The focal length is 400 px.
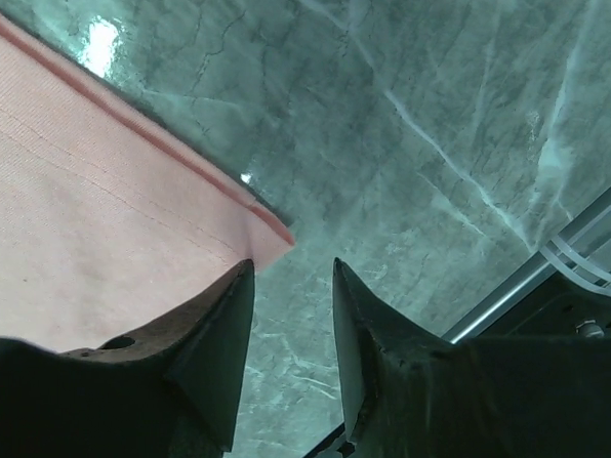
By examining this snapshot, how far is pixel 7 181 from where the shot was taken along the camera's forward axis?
0.126 meters

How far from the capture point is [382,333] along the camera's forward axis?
8.3 cm

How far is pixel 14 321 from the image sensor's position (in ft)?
0.544

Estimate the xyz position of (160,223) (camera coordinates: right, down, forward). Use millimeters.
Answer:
(-52, -2, 144)

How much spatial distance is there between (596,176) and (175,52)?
16.3 cm

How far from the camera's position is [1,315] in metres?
0.162

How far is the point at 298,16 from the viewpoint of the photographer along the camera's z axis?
0.351 ft

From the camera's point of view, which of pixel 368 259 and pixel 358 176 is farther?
pixel 368 259

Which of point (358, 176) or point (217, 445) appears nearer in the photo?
point (217, 445)

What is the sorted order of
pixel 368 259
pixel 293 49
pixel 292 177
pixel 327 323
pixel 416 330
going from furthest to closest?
pixel 327 323
pixel 368 259
pixel 292 177
pixel 293 49
pixel 416 330

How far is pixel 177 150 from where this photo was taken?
12.7 cm

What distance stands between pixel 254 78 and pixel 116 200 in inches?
2.47

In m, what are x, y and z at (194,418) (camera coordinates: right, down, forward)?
(-0.021, 0.036, 0.076)

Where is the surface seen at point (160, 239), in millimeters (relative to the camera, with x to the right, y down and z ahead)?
(-54, 4, 149)

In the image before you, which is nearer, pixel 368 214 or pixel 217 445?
pixel 217 445

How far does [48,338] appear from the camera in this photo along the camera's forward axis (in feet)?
0.575

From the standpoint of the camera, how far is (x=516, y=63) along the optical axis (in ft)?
0.408

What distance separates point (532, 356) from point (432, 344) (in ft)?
0.140

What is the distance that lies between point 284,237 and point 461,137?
72 mm

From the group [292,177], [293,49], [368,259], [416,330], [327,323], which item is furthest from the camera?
[327,323]

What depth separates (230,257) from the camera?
0.523 ft

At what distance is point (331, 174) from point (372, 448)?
91 millimetres

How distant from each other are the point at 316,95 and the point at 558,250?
0.140 m
